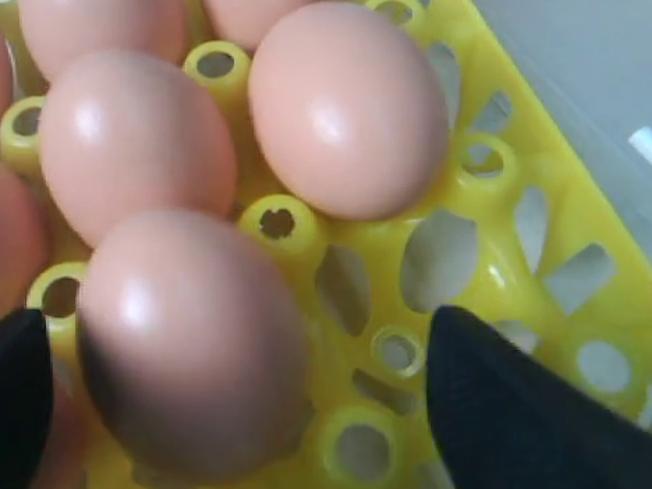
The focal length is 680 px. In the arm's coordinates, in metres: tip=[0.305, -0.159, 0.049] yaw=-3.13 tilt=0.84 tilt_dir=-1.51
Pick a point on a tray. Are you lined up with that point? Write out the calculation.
Tray: at (510, 252)
Spot straight below the gripper: (238, 360)
Offset right in the image: about 0.059 m
Offset up in the image: about 0.028 m
Image right, in the arm's axes = (cos(yaw), sin(yaw)) = (cos(-3.13), sin(-3.13)) = (-1.000, -0.012)
Image up, in the arm's axes = (-sin(yaw), cos(yaw)) = (0.012, -1.000)
Move = offset right * image right + offset up * image up = 0.059 * (-1.000, -0.012) + 0.028 * (0.012, -1.000) = (-0.059, -0.029) m
Target = tip + move = (0.305, -0.159) + (-0.059, -0.029) = (0.246, -0.188) m
Length of the move = sqrt((-0.059)^2 + (-0.029)^2) = 0.066 m
Lined up (within 0.02 m)? 0.066 >= 0.02, so no
